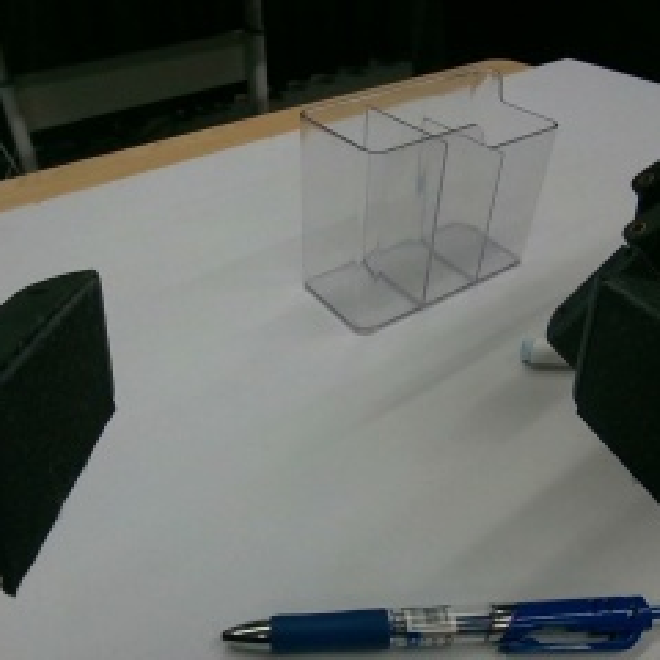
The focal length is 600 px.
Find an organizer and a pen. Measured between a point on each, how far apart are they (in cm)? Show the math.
Organizer: pixel (430, 207), depth ≈ 29.1 cm
Pen: pixel (449, 628), depth ≈ 19.6 cm
Difference across the image ≈ 15.9 cm
Depth difference = 29.1 - 19.6 = 9.5 cm
Total distance = √(difference across the image² + depth difference²) = √(15.9² + 9.5²) = 18.5 cm
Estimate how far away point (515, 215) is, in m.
0.336
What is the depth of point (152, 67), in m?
1.762
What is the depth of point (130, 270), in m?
0.373
